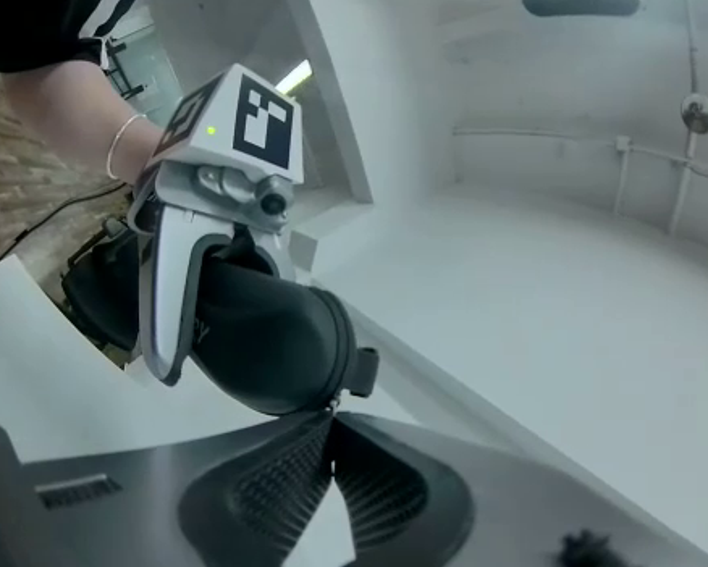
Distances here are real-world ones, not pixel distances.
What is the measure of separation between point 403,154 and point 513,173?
934 mm

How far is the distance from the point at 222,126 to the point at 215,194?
42 mm

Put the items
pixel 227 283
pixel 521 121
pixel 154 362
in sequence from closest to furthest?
pixel 154 362 < pixel 227 283 < pixel 521 121

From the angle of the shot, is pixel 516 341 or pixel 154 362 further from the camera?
pixel 516 341

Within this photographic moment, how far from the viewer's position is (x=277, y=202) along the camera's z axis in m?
0.17

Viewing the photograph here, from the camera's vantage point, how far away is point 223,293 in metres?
0.13

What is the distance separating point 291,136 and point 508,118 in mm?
2331

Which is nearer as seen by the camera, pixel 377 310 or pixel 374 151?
pixel 377 310

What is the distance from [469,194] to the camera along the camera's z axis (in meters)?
1.89

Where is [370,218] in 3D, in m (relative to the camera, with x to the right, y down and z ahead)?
(0.119, -0.445, 1.646)

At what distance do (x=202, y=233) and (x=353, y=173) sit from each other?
1739mm

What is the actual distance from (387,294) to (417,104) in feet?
5.11

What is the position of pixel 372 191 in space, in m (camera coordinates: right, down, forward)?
(0.137, -0.657, 1.678)

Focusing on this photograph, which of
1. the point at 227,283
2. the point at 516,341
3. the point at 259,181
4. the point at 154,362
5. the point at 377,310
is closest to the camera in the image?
the point at 154,362

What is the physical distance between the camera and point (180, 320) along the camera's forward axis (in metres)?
0.12

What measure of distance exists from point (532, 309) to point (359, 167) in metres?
1.35

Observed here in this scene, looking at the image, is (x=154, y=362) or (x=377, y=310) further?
(x=377, y=310)

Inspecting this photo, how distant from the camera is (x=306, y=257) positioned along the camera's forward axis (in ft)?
5.12

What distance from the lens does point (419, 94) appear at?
5.306 feet

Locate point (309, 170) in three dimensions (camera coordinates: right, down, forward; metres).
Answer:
(-0.762, -1.993, 4.004)

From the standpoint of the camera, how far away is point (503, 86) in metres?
1.48

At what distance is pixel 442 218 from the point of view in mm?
1680

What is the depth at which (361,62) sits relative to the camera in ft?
4.19
